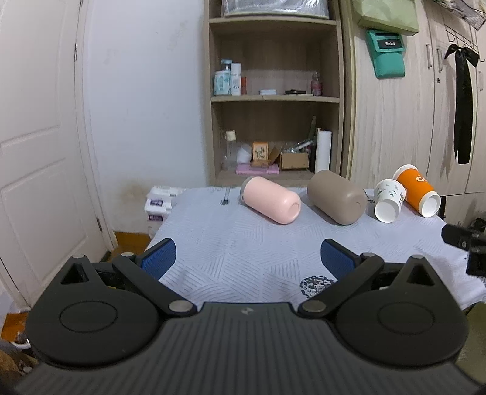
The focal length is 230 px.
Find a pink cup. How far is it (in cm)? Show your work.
Pixel: (270, 200)
Endpoints: (262, 215), (278, 184)
Span in the image = sqrt((278 - 262)^2 + (215 - 184)^2) = 35 px
Actual span ≈ 5.9 cm
Depth = focal length * actual span / span in the image = 230 * 5.9 / 35 = 38.8 cm
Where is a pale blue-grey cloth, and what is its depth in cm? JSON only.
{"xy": [243, 243], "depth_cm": 32.8}
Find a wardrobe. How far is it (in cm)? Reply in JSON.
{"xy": [410, 121], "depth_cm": 64.0}
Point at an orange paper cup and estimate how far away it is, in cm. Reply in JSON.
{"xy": [417, 194], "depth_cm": 38.5}
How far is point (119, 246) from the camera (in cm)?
136.9
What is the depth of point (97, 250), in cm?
117.9
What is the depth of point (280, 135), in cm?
102.1
